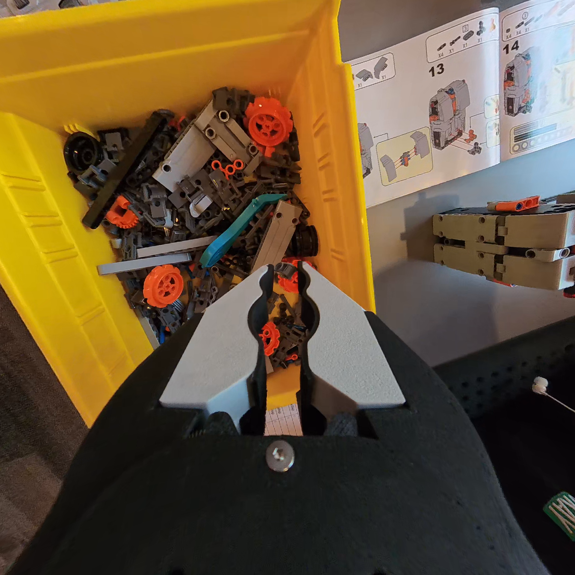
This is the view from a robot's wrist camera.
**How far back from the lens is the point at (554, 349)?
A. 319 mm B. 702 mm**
A. 319 mm

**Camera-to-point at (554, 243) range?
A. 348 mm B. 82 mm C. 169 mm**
C. 169 mm

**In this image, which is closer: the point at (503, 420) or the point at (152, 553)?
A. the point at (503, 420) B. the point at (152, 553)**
B. the point at (152, 553)

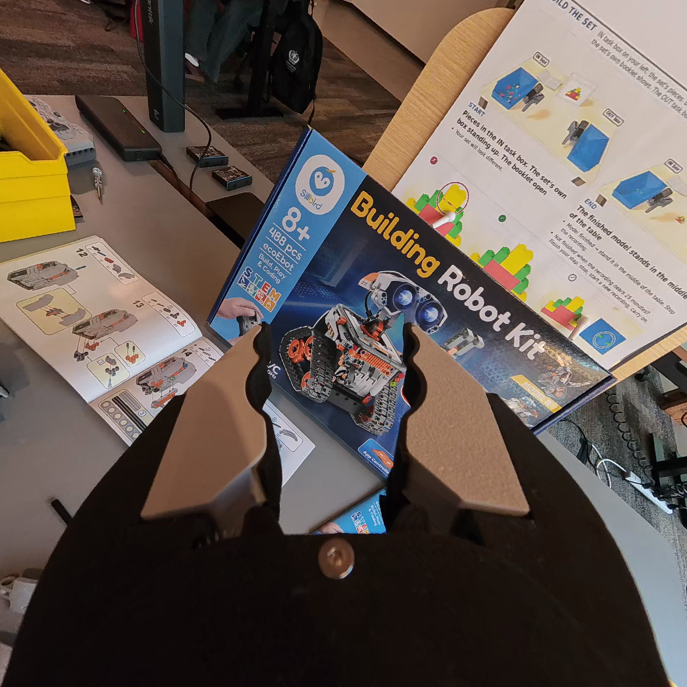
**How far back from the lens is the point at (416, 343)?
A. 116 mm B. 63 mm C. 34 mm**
A. 116 mm

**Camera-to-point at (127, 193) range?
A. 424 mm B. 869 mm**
A. 424 mm

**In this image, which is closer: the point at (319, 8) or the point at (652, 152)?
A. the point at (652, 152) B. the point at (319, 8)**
A. the point at (652, 152)

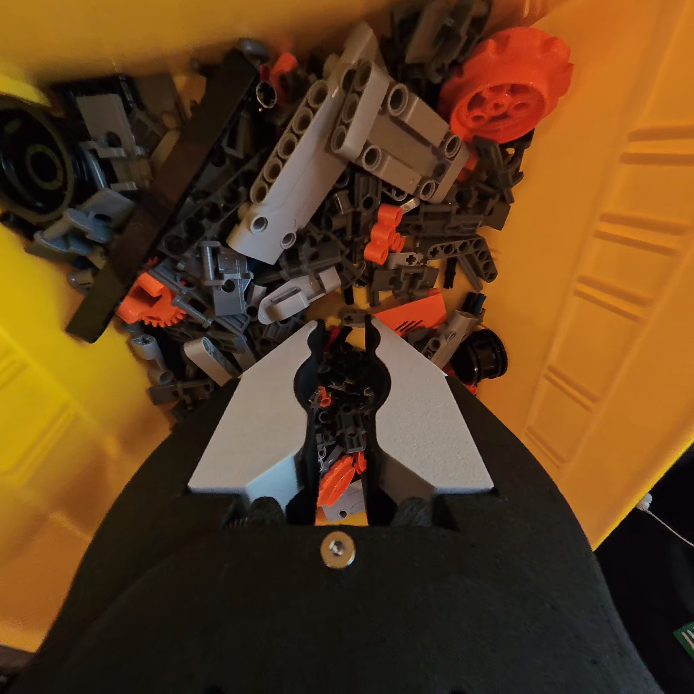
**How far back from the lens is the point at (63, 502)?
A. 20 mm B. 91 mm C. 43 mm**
B. 91 mm

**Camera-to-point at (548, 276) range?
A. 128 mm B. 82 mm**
A. 128 mm

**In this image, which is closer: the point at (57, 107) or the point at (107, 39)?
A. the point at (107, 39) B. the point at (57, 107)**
A. the point at (107, 39)

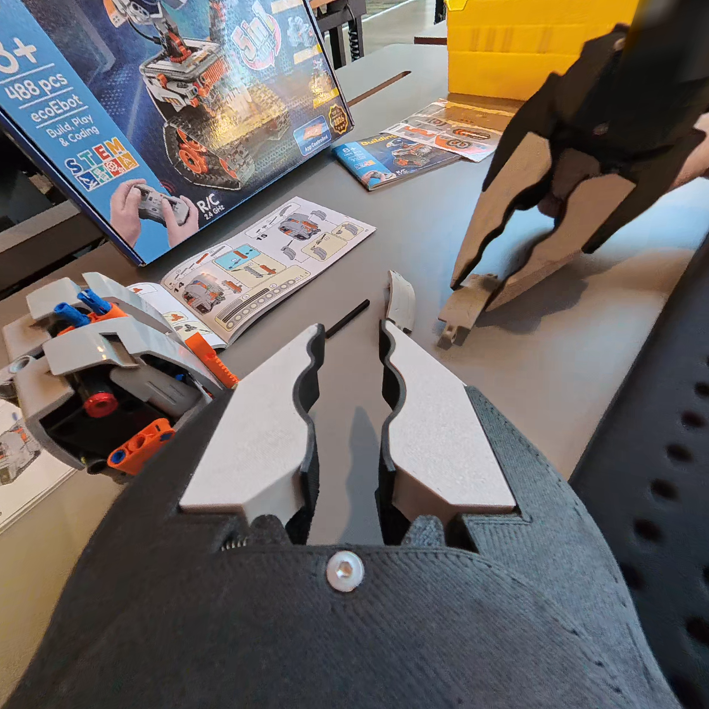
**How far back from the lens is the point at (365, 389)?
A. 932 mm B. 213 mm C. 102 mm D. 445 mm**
B. 213 mm

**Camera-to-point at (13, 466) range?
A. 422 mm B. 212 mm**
B. 212 mm

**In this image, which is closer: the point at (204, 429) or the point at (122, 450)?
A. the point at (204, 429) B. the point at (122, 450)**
A. the point at (204, 429)

